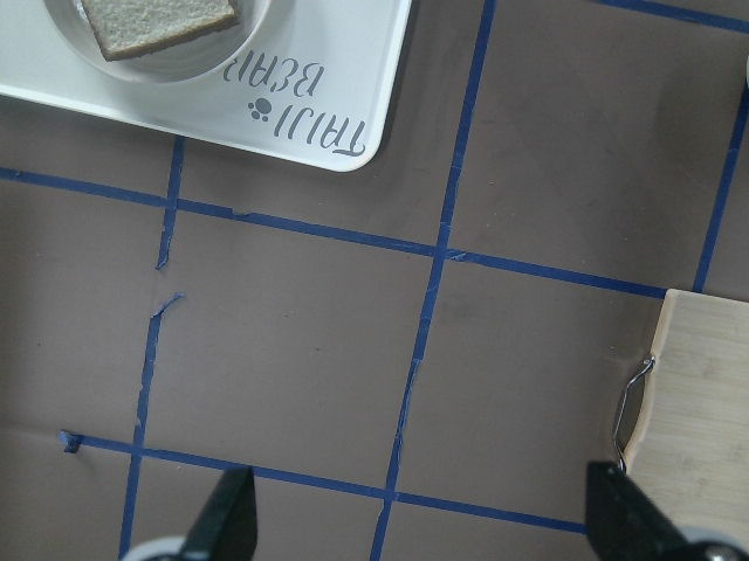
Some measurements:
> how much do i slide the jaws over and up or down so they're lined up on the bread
20.7 centimetres left; 22.7 centimetres up
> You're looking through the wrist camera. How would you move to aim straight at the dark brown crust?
21.0 centimetres left; 20.9 centimetres up
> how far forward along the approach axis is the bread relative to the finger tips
29.6 centimetres
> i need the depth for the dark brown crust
43.6 centimetres
